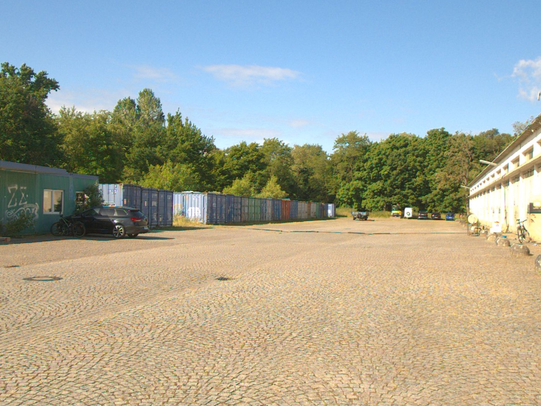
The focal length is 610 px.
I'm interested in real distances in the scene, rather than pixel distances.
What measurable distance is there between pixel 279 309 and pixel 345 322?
1484 millimetres

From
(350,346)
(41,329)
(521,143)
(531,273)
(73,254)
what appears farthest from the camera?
(521,143)

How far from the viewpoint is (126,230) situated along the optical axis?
28.6 meters

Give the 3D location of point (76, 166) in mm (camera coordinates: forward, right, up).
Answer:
(72403, -23064, 4129)

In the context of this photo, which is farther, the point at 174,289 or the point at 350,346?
the point at 174,289

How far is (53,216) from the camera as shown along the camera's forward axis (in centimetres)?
3021

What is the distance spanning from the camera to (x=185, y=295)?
11433mm

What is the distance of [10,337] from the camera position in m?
7.46

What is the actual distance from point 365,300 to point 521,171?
1202 inches

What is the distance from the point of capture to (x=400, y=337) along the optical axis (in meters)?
7.24

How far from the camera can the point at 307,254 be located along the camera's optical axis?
74.1 ft

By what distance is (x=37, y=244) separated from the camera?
2407 centimetres

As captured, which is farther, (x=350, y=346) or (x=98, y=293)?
(x=98, y=293)

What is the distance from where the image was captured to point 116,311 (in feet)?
31.5

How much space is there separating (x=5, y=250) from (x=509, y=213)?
113 ft

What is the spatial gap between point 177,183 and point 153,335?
56781 millimetres

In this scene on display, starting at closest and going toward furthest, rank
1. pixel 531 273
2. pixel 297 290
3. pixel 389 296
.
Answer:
pixel 389 296, pixel 297 290, pixel 531 273

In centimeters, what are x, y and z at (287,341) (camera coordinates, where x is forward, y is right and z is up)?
(700, 19, -150)

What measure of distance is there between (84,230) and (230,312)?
2039cm

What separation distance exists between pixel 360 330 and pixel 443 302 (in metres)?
2.99

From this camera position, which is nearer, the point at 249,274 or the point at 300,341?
the point at 300,341

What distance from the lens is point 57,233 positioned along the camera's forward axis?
30.6m

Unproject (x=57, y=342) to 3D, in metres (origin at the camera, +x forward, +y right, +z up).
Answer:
(7.24, -2.54, -1.59)
